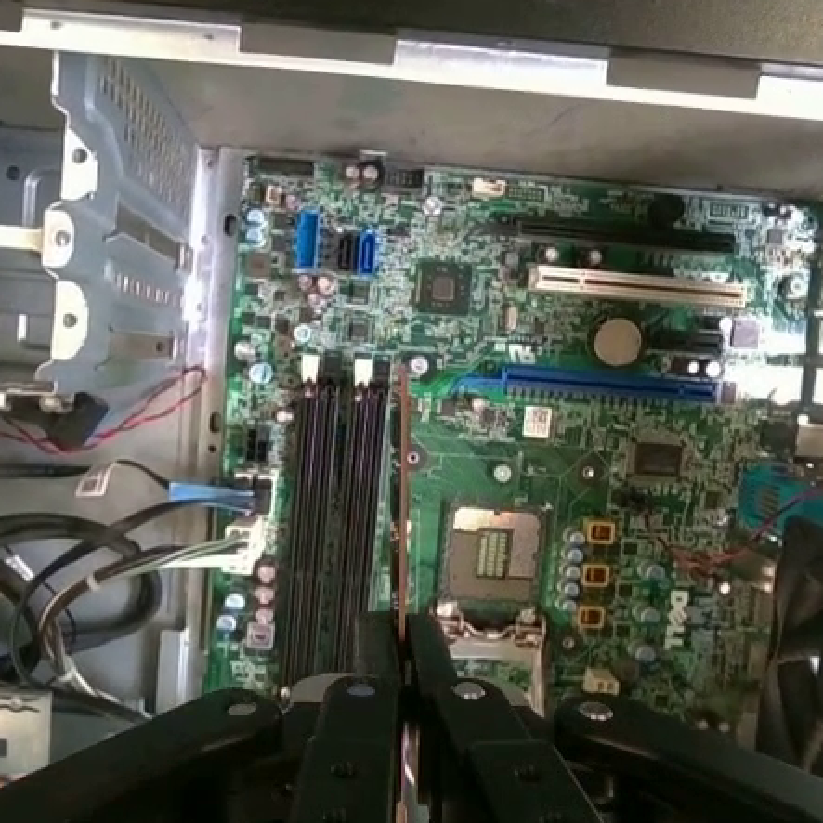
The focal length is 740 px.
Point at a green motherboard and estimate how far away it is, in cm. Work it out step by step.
Pixel: (595, 339)
Edge pixels: (225, 418), (770, 467)
Span in the image = √((770 - 225)² + (467 - 418)²) = 547 px
Real span ≈ 23.4 cm
Depth = focal length · real span / span in the image = 740 · 23.4 / 547 = 31.7 cm
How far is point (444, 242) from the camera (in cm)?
30.5
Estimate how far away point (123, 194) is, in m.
0.21
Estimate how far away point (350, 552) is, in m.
0.31
